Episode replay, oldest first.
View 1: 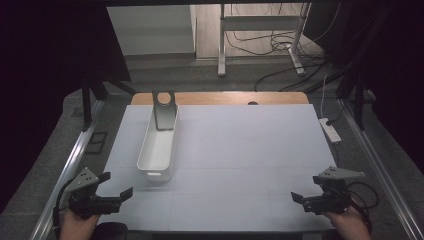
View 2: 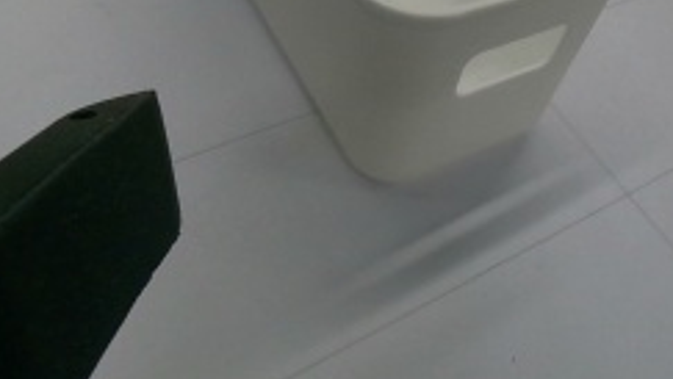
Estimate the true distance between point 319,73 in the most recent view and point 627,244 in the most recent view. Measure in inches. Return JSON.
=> {"result_in": 5.3}
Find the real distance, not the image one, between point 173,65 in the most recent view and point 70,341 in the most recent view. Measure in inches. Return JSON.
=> {"result_in": 8.1}
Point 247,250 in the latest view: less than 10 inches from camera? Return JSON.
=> {"result": true}
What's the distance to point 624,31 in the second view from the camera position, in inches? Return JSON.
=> {"result_in": 11.1}
